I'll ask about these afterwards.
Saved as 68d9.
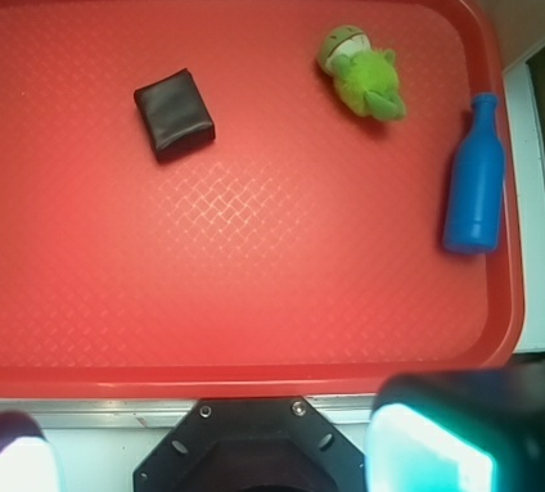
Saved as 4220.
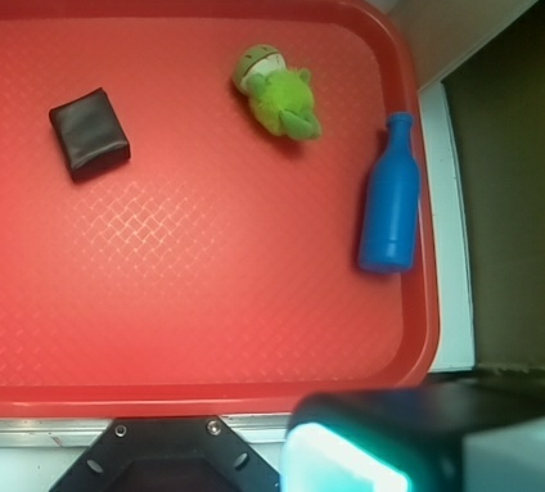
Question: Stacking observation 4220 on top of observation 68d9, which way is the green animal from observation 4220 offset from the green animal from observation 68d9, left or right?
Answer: left

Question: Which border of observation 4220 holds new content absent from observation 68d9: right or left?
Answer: right

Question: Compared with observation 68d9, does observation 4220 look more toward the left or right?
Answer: right

